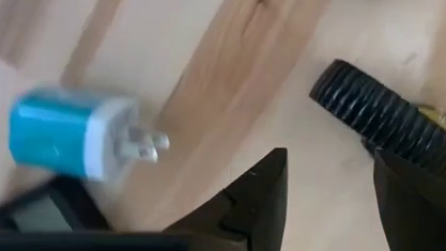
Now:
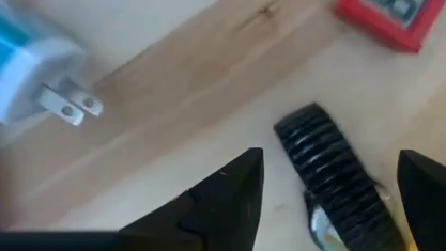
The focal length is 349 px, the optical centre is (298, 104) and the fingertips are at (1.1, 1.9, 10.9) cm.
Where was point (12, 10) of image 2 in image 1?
[70, 92]
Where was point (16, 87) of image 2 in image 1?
[100, 149]
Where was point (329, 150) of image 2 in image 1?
[363, 92]
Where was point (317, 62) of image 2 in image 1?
[324, 23]
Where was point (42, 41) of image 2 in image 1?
[101, 107]
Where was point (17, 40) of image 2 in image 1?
[84, 113]
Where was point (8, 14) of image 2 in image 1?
[68, 98]
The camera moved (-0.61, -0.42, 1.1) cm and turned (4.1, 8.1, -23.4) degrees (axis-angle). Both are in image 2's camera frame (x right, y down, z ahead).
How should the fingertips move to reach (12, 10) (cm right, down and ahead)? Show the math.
Match in image 1: (70, 92)
Lens distortion: small
Without the rotation = (70, 92) rotated by (-4.1, -8.1, 23.4) degrees = (18, 7)
Disparity in x = 18 − 12 = 6 px, too small to triangulate
Depth by eye ≈ 11.0 cm
Right of the camera ≈ -9.2 cm
Down from the camera ≈ -3.0 cm
Offset = (right, down, depth) − fingertips = (-9.2, -3.0, 11.0) − (1.1, 1.9, 10.9) = (-10.3, -4.9, 0.1) cm
Is that point where the fingertips would close? no
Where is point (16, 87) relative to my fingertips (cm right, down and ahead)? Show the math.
Match in image 1: (100, 149)
Lens distortion: small
Without the rotation = (100, 149) rotated by (-4.1, -8.1, 23.4) degrees = (22, 78)
Disparity in y = 78 − 87 = -9 px, too small to triangulate
Depth by eye ≈ 9.8 cm
Right of the camera = (x − centre x) × depth / focal length = (16 − 298) × 9.8 / 349 = -7.9 cm
Down from the camera = (y − centre y) × depth / focal length = (87 − 104) × 9.8 / 349 = -0.5 cm
Offset = (right, down, depth) − fingertips = (-7.9, -0.5, 9.8) − (1.1, 1.9, 10.9) = (-9.0, -2.4, -1.1) cm
Is that point where the fingertips would close? no
